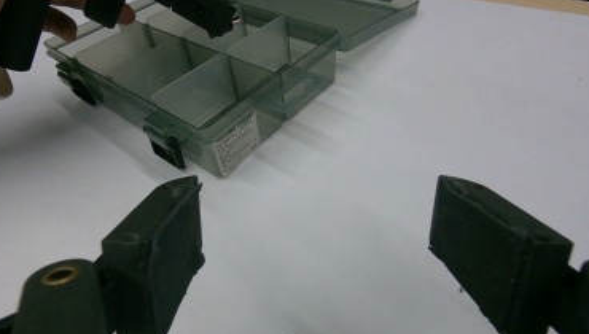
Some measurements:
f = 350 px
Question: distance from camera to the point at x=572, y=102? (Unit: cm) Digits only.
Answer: 23.7

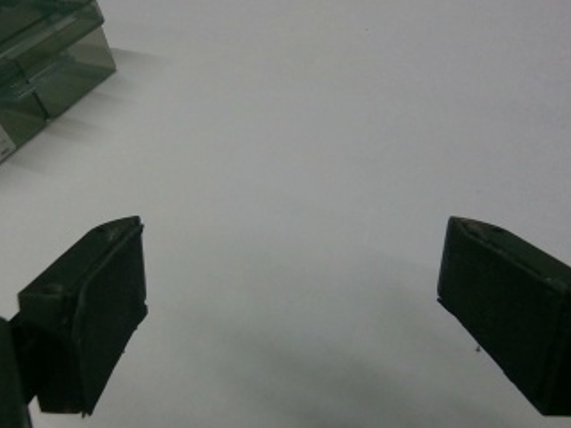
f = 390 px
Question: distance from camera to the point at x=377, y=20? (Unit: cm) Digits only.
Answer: 28.0

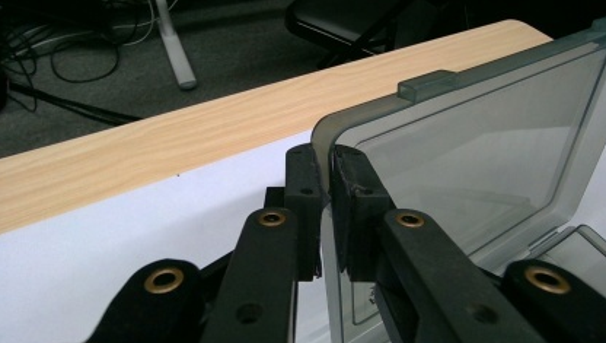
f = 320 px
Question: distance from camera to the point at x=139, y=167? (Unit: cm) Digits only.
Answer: 28.8

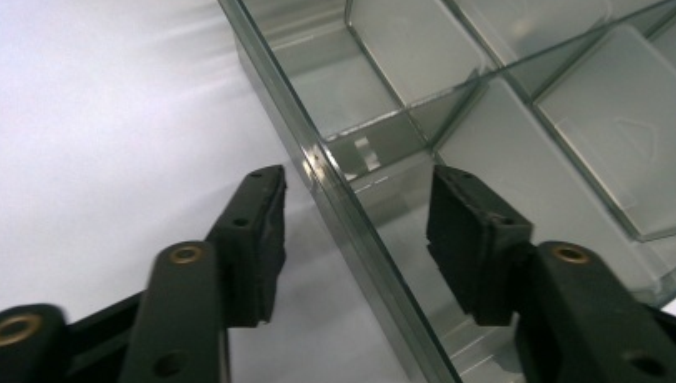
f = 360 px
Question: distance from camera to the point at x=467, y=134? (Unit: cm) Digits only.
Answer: 10.9

